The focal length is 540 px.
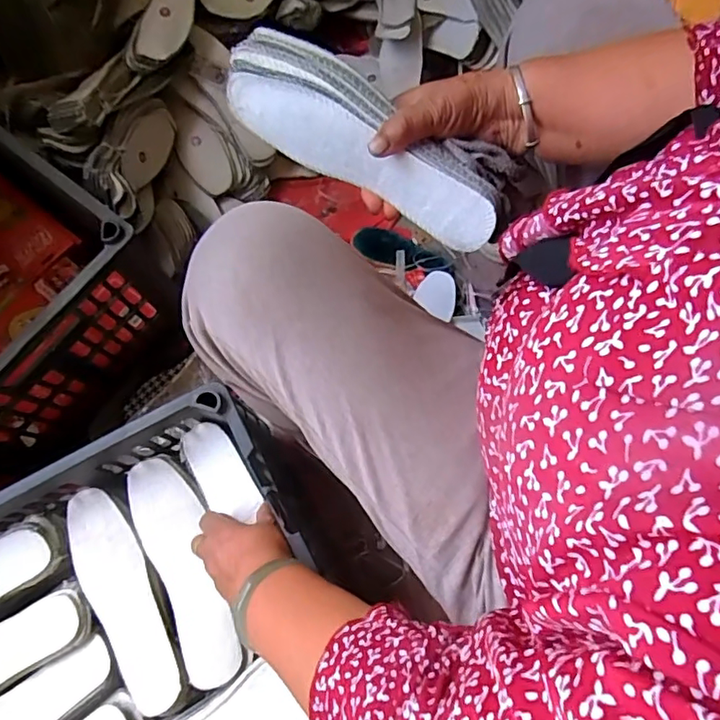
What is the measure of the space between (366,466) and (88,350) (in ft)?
1.62

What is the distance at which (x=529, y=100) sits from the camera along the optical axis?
0.38 m

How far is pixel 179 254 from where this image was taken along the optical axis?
820mm

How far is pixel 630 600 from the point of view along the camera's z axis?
0.16m

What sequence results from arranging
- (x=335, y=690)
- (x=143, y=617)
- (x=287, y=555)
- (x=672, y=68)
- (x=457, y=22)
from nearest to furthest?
(x=335, y=690)
(x=672, y=68)
(x=287, y=555)
(x=143, y=617)
(x=457, y=22)

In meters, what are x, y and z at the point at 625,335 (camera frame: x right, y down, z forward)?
(0.100, -0.009, 0.202)

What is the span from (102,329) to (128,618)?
351mm

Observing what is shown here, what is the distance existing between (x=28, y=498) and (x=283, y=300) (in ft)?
1.26

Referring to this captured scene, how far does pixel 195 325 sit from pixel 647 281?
301mm

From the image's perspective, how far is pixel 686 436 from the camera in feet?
0.55

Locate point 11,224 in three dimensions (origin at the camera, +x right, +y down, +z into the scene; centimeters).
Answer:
(-53.9, -21.0, 83.4)

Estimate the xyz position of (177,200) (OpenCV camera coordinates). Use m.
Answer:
(-0.286, -0.251, 0.846)

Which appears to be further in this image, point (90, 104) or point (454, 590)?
point (90, 104)

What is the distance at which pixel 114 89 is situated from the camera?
0.78 m

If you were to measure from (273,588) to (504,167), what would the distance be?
37.4 cm

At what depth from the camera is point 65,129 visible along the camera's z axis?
2.390 feet

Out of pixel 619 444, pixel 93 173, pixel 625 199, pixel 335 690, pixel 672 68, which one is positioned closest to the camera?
pixel 619 444

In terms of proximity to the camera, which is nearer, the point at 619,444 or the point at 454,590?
the point at 619,444

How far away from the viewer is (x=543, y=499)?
21.2 cm

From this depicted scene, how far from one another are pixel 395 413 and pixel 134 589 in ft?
1.27

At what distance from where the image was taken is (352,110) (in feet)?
1.28

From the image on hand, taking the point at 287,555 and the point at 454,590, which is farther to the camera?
the point at 287,555

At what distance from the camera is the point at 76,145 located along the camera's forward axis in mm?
742
